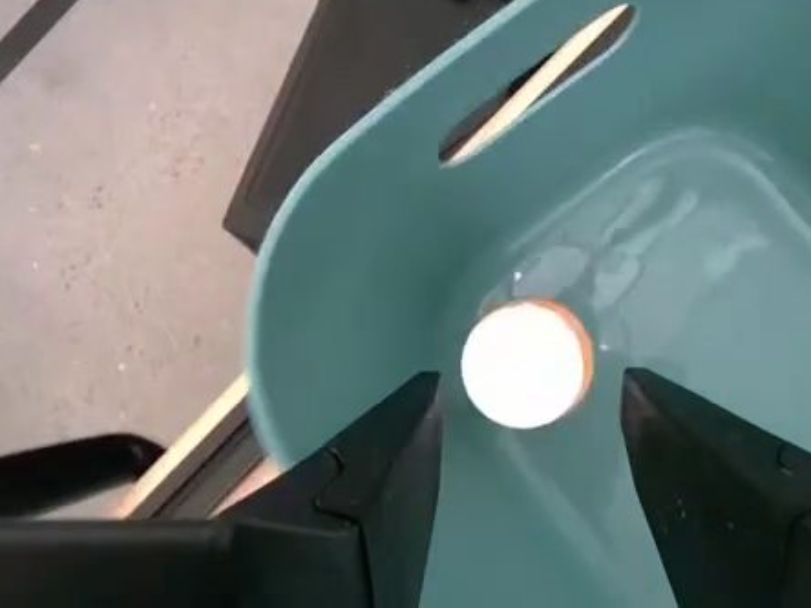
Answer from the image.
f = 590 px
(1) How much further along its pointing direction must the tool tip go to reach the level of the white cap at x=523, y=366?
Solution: Roughly 0.8 in
